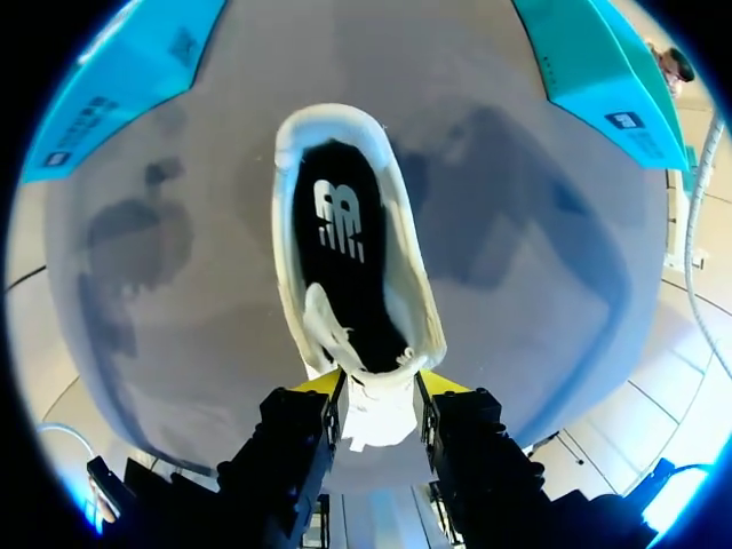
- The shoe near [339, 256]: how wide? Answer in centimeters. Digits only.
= 7.4
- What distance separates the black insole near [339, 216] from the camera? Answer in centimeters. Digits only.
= 15.4
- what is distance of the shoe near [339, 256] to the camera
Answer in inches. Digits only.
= 6.5
